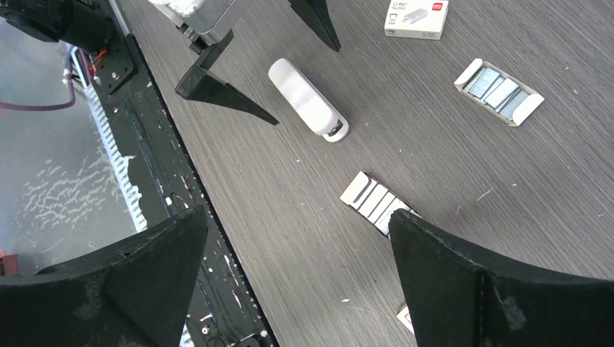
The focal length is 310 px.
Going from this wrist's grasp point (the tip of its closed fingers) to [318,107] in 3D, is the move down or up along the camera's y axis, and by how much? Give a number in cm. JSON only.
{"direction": "up", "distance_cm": 8.4}

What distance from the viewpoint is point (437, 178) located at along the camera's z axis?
0.979 ft

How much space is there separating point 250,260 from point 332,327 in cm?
11.9

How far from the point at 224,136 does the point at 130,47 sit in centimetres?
23.7

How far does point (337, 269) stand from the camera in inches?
13.01

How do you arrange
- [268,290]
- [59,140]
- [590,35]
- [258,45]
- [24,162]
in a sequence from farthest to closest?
[24,162]
[59,140]
[258,45]
[268,290]
[590,35]

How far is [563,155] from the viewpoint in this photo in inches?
10.27

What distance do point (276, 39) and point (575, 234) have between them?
359 millimetres

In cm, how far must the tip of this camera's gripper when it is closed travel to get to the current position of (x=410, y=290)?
5.9

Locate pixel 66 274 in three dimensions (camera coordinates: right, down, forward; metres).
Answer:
(-0.053, 0.022, 0.070)

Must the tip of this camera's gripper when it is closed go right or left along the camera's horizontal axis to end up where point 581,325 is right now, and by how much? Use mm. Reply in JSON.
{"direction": "right", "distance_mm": 49}

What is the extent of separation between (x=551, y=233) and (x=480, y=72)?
15.1 cm

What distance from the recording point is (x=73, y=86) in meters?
0.530

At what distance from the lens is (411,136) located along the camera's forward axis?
0.311 metres

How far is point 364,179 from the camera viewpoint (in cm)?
30.9

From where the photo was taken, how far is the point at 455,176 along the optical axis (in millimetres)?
293

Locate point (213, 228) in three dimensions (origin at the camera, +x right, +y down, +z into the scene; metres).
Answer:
(-0.113, 0.064, 0.395)

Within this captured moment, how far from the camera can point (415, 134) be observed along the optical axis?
1.015 ft

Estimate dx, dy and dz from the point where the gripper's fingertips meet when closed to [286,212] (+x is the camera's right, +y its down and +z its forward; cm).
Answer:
(-1.6, 2.2, 20.9)

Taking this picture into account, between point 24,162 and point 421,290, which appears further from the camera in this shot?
point 24,162

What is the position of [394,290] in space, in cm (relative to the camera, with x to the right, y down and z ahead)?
(9.0, 11.2, 30.6)

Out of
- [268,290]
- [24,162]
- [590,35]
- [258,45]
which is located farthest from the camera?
[24,162]

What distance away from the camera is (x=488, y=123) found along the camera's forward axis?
28.5cm

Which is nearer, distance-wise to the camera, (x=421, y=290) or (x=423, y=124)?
(x=421, y=290)

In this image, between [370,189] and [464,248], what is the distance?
0.218 m

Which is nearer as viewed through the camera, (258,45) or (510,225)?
(510,225)

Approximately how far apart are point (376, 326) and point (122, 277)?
0.287 meters
